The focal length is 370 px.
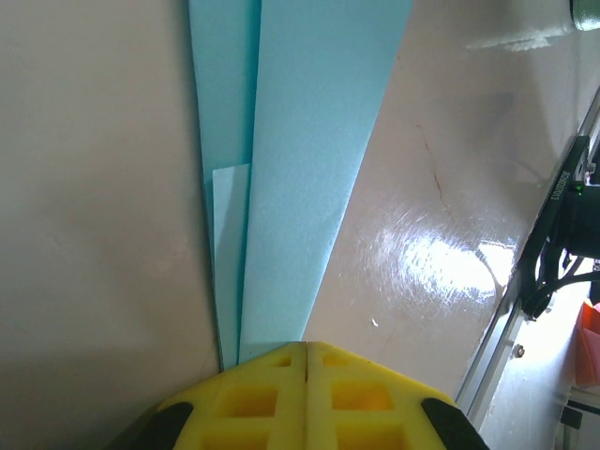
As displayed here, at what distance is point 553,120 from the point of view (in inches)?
10.93

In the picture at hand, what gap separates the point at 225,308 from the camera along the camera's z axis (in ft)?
0.249

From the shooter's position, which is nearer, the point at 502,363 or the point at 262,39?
the point at 262,39

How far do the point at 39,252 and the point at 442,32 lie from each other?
5.37 inches

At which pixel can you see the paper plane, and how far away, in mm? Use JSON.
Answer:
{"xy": [310, 141], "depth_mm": 86}

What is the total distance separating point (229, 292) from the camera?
7.6 cm

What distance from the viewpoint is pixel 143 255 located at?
6.3 centimetres

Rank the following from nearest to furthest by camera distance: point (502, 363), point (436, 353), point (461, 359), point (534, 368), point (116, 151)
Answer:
point (116, 151) < point (436, 353) < point (461, 359) < point (502, 363) < point (534, 368)

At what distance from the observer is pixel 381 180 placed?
11.4 cm

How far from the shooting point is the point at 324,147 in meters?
0.090

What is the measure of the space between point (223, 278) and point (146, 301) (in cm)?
1.5

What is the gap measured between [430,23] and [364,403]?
0.118 meters

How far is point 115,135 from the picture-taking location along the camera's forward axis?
0.187 ft

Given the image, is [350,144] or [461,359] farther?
[461,359]

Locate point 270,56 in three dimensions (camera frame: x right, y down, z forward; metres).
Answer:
(-0.006, -0.034, 0.074)

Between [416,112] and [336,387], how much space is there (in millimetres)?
93

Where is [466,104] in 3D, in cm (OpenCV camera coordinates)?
(6.9, -5.0, 15.3)

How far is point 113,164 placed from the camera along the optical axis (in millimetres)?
57
